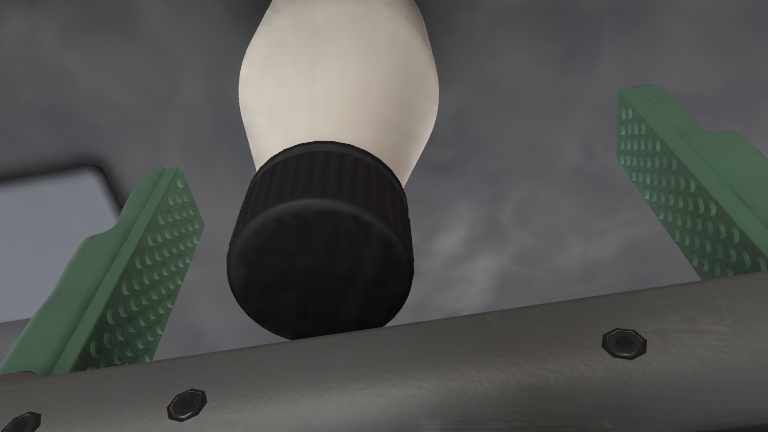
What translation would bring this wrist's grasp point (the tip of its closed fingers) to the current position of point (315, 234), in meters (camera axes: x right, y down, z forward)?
(-0.014, 0.017, -0.068)

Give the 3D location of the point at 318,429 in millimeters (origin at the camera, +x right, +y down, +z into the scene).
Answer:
(-7, 23, 67)

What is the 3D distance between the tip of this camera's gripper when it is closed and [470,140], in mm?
63

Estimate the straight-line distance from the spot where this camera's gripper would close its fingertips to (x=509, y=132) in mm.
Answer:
69

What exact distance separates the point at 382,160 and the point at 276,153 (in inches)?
0.78

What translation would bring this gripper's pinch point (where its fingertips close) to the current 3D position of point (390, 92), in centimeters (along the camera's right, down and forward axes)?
(-0.3, -1.2, -3.2)

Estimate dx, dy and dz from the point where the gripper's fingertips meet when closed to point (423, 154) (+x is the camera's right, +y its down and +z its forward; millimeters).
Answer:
(10, -8, 59)

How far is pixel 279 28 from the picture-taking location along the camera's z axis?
0.14 metres

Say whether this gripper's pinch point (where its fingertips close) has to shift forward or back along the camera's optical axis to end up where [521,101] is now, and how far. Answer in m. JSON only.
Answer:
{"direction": "forward", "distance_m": 0.049}

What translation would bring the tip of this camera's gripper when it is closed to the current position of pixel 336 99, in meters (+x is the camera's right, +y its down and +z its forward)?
(-0.013, -0.008, -0.041)

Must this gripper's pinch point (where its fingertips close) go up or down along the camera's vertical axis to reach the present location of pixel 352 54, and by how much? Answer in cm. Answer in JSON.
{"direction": "up", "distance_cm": 2.0}

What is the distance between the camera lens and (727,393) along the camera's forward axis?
6.2cm

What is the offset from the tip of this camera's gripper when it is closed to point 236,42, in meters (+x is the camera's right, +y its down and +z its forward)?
(-0.051, -0.041, 0.036)

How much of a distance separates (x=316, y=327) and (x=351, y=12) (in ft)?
0.25

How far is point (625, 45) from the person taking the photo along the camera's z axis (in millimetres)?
202

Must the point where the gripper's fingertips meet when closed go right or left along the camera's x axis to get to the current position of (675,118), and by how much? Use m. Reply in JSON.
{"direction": "right", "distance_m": 0.059}

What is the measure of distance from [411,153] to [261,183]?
4.1 centimetres

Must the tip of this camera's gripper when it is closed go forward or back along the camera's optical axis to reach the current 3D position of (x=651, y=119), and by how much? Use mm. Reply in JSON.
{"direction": "back", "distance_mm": 26}

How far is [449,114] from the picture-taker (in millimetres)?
214

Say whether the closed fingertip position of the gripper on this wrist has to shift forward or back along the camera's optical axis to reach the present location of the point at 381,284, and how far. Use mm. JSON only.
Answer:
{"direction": "back", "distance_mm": 63}
